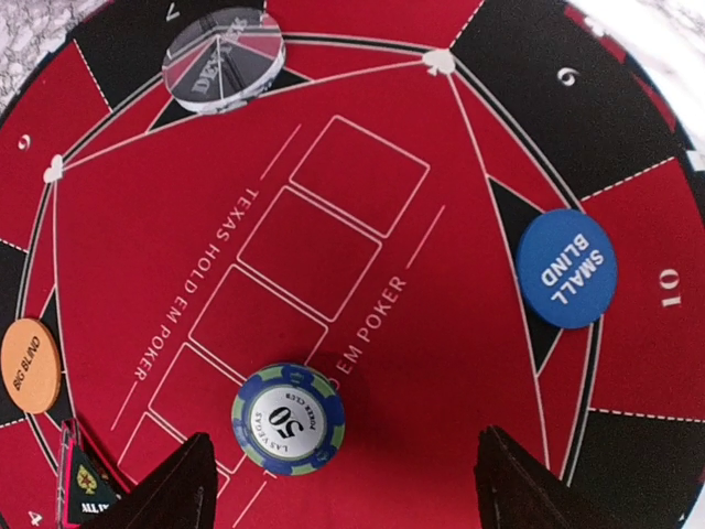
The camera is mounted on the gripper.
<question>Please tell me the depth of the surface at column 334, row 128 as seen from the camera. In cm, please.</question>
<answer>15.2</answer>
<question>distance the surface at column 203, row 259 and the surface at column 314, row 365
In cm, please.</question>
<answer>6.1</answer>
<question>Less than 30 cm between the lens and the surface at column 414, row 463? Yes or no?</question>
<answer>yes</answer>
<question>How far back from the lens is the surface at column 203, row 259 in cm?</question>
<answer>14.6</answer>
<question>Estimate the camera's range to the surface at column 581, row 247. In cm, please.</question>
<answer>13.5</answer>
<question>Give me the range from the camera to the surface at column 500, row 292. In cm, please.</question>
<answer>13.7</answer>
